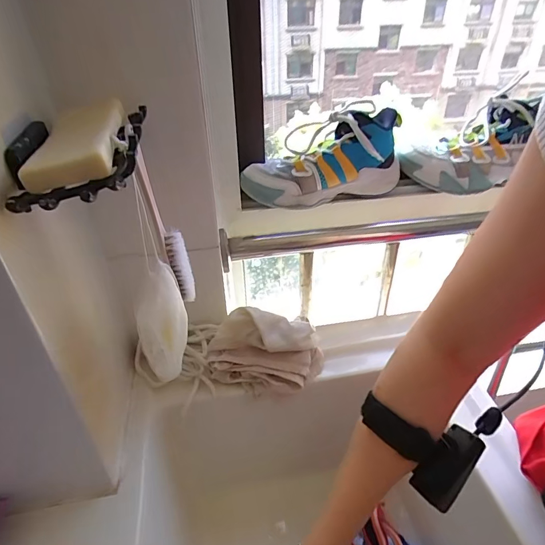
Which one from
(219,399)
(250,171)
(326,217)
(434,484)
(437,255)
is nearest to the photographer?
(434,484)

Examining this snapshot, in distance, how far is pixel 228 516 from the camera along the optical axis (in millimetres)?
499

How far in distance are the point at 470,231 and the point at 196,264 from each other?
1.316 feet

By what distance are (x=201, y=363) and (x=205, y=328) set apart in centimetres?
5.2

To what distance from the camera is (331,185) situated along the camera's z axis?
0.564m

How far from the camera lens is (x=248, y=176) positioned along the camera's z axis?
53.7 cm

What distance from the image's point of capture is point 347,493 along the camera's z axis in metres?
0.333

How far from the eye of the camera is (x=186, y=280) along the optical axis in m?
0.362

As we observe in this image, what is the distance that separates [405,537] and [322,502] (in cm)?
10.7

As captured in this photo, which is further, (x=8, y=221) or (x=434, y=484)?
(x=434, y=484)

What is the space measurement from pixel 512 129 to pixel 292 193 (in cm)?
34.3

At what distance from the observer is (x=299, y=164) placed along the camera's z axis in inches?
21.08

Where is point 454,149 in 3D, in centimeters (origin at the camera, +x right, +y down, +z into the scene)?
(27.2, -18.4, 59.0)

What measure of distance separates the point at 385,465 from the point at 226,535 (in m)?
0.268

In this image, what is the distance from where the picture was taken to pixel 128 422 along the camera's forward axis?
1.459 ft

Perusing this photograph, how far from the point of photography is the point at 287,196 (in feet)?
1.773

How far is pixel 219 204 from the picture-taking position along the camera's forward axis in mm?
554

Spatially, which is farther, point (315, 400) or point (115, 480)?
point (315, 400)

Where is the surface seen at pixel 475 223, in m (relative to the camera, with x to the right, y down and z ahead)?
(0.298, -0.072, 0.582)

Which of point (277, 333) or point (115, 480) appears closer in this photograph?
point (115, 480)

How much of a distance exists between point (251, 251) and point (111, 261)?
0.591 feet

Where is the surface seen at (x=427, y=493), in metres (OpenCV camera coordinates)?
(0.132, 0.189, 0.337)

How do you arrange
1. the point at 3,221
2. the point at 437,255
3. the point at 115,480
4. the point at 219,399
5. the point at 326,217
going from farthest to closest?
1. the point at 437,255
2. the point at 326,217
3. the point at 219,399
4. the point at 115,480
5. the point at 3,221
